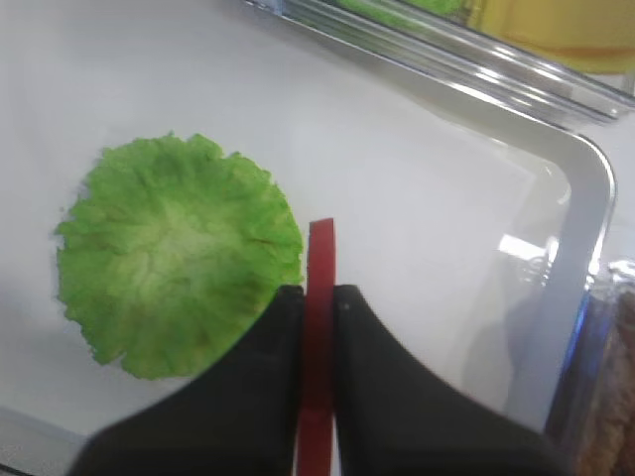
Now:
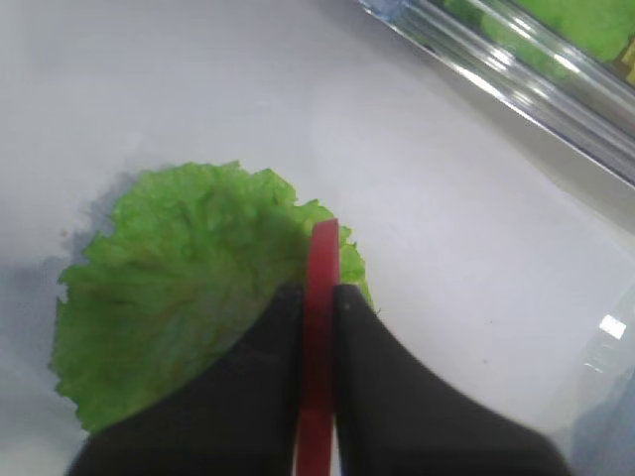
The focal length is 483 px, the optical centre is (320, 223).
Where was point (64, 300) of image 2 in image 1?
[62, 248]
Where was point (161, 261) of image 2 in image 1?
[128, 213]
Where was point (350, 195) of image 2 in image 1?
[273, 150]
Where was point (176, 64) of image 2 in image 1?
[125, 72]
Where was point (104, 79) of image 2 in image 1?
[75, 91]
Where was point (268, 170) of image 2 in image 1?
[197, 134]
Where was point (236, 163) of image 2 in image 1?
[171, 132]
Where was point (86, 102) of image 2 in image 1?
[65, 109]
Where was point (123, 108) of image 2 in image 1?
[91, 109]
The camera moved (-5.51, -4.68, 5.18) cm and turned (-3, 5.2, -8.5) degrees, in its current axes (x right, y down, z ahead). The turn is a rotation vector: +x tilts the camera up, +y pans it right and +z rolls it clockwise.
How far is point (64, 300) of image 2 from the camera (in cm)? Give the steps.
In image 1: (62, 248)
Lens distortion: small
With the camera's turn undone = (62, 248) rotated by (3, -5.2, 8.5) degrees = (4, 180)
Parallax in y = 180 - 300 = -120 px
Pixels from centre = 180 - 223 = -43 px
Depth = (focal length * move down - pixels from centre * move ahead) / parallax = (483 * (-4.68) - (-43) * 5.18) / (-120) = (-2260.44 - (-222.74)) / (-120) = -2037.7 / (-120) = 17.0 cm
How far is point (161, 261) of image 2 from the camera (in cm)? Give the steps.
In image 1: (128, 213)
Lens distortion: small
With the camera's turn undone = (128, 213) rotated by (3, -5.2, 8.5) degrees = (80, 154)
Parallax in y = 154 - 261 = -107 px
Pixels from centre = 154 - 223 = -69 px
Depth = (focal length * move down - pixels from centre * move ahead) / parallax = (483 * (-4.68) - (-69) * 5.18) / (-107) = (-2260.44 - (-357.42)) / (-107) = -1903.02 / (-107) = 17.8 cm
